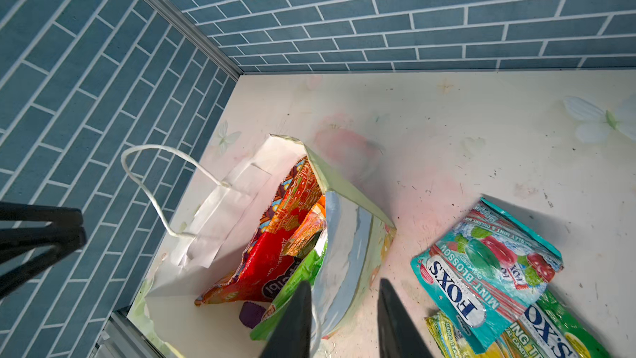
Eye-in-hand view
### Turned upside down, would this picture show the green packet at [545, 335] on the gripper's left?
yes

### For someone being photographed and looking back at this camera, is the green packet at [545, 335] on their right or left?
left

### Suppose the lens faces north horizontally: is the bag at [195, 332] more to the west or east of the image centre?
west

